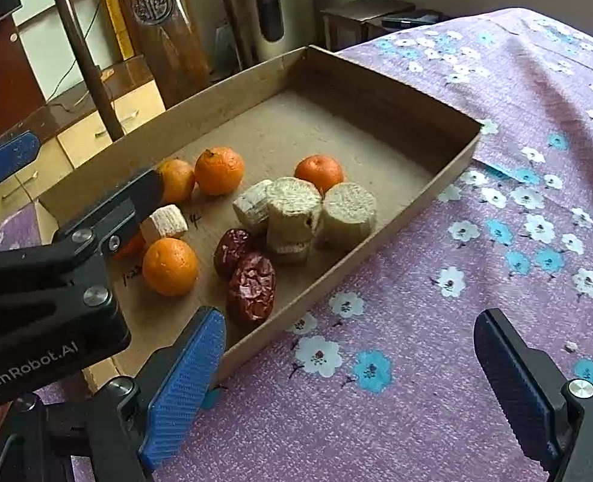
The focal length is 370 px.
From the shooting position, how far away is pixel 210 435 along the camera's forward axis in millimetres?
176

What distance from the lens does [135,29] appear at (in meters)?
0.639

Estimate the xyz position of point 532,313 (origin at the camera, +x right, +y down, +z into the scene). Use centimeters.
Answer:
(13.9, 4.7, 18.6)

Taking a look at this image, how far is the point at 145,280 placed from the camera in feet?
0.778

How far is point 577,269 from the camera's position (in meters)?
0.195

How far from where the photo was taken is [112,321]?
0.290ft

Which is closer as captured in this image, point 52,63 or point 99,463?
point 99,463

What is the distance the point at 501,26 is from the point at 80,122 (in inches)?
64.58

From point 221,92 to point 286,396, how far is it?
0.263 metres

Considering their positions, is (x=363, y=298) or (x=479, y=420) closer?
(x=479, y=420)

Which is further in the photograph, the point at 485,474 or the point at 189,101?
the point at 189,101

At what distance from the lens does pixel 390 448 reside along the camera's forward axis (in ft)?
0.522

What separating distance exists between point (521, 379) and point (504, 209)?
0.200 metres

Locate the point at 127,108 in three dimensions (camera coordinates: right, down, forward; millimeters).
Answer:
(-796, -586, 1502)

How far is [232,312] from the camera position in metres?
0.197

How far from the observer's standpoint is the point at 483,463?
143 mm

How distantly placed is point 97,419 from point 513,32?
63.7 cm

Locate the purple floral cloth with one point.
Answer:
(565, 217)
